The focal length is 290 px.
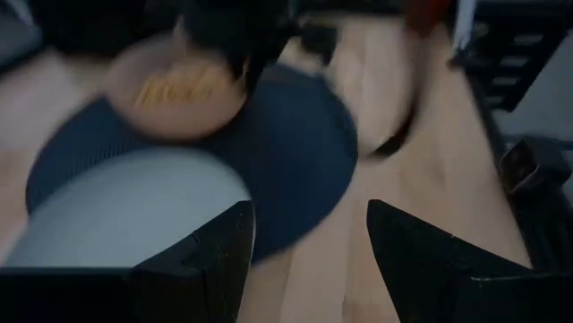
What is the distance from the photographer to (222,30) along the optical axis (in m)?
0.218

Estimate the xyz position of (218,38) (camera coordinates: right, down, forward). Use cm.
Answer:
(-5.3, -9.6, 22.0)

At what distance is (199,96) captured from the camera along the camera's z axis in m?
0.316

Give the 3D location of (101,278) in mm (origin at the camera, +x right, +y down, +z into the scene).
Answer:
(-22, 14, 34)

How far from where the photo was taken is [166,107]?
30.9 cm

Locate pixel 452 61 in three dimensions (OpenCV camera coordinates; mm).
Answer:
(264, -165, 462)

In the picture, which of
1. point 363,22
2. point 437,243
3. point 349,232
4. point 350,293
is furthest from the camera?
point 363,22

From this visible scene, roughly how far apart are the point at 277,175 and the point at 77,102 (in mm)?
331

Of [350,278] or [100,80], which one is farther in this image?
[100,80]

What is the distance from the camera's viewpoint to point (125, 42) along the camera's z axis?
0.463 metres

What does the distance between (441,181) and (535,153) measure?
0.269 feet

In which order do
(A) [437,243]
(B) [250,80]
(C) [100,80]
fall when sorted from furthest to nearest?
(C) [100,80]
(B) [250,80]
(A) [437,243]

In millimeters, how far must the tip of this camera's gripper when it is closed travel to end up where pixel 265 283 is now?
156

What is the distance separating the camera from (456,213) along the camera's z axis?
28.2 cm

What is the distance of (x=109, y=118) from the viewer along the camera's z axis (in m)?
0.389

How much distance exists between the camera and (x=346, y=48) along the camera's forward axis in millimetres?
510

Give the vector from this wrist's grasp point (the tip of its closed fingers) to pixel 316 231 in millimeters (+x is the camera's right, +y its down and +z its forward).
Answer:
(16, 44, 161)

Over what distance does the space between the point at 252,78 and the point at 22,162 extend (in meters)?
0.289

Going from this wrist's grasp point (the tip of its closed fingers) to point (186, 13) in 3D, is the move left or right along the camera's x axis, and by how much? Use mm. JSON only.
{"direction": "left", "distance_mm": 88}

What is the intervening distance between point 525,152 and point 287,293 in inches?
10.07

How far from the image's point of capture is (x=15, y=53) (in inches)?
19.65

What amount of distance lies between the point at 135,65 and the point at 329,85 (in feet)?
0.849

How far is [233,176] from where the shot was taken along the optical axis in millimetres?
310

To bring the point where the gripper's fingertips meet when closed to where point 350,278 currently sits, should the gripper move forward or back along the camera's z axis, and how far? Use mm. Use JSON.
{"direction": "forward", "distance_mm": 132}

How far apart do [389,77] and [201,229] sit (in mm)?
432

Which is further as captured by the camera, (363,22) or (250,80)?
(363,22)
